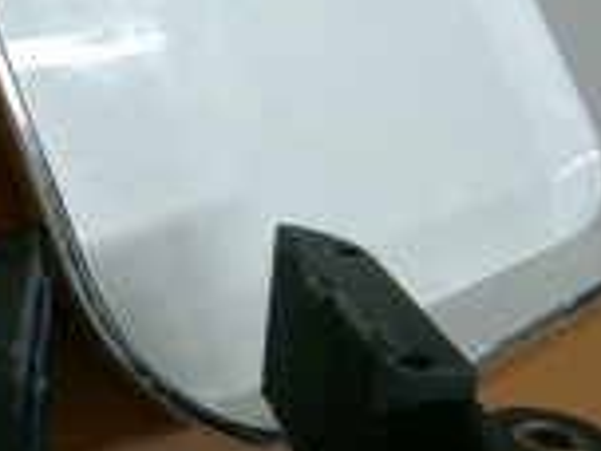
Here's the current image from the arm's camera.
> Of the two, pixel (140, 330) and pixel (227, 49), which one is farther back?
Pixel (227, 49)
> Measure how far pixel (140, 330) and pixel (472, 73) are from each other. Roughly is fine.
About 0.11 metres
> Could you estimate how far pixel (563, 227) is from the camera? Roughly is fine.
About 0.19 metres
> depth of pixel (330, 251)
Roughly is fine.
About 0.09 metres
> Check the photo: how much farther is pixel (472, 73) than pixel (136, 282)? Roughly is fine.
About 0.08 metres
> Report the point-to-point distance between pixel (136, 282) and pixel (563, 227). Roughly is fine.
About 0.11 metres
> How much distance separates the camera from pixel (393, 227)? Roughly is fine.
About 0.16 metres
